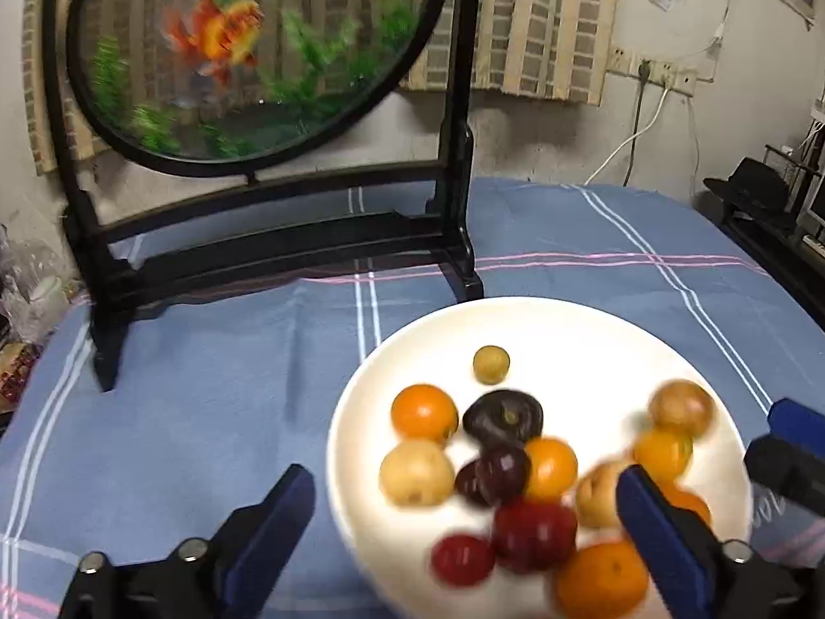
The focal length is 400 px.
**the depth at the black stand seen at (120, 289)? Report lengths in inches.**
Approx. 10.5 inches

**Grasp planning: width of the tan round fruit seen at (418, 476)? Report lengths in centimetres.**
Approx. 3.8 centimetres

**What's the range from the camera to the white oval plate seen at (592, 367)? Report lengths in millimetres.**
Approx. 286 millimetres

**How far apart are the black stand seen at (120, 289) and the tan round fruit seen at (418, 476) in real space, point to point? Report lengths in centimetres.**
Approx. 32.6 centimetres

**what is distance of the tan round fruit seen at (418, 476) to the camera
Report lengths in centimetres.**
Approx. 19.2 centimetres

